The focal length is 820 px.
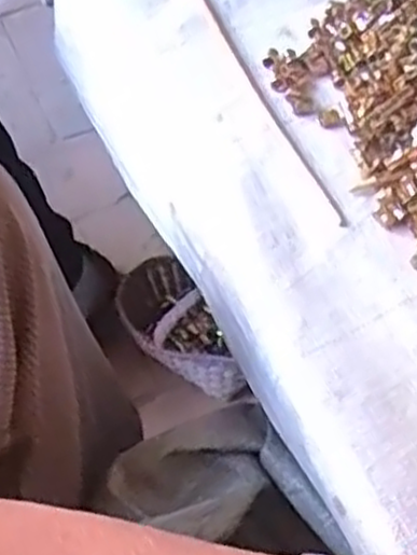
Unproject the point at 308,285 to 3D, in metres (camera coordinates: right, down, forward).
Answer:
(0.051, 0.004, 0.409)

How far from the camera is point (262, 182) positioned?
17.35 inches

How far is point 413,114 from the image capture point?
0.451 m

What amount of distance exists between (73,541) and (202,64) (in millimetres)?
308

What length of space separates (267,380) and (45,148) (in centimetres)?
70.2

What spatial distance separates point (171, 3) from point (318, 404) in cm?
27.6

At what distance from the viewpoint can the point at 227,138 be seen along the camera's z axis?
0.454m

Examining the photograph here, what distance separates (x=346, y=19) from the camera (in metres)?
0.503

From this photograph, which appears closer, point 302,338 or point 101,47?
point 302,338

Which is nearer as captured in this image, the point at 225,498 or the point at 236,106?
the point at 225,498

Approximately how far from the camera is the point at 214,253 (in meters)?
0.428

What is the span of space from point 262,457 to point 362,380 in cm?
8.8

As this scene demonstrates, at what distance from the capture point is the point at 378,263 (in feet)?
1.368

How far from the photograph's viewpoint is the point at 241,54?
0.490 meters

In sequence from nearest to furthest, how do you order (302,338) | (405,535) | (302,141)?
(405,535) < (302,338) < (302,141)

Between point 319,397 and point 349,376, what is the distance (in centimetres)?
1.8

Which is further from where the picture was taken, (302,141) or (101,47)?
(101,47)

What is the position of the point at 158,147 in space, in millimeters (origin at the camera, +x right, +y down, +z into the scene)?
(-29, -77, 489)

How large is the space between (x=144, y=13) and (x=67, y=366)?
0.238 m

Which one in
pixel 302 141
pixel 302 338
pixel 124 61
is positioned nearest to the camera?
pixel 302 338

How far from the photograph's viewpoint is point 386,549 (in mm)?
343

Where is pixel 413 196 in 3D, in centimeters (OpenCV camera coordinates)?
(11.0, -4.4, 43.2)

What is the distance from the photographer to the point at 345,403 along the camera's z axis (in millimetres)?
375
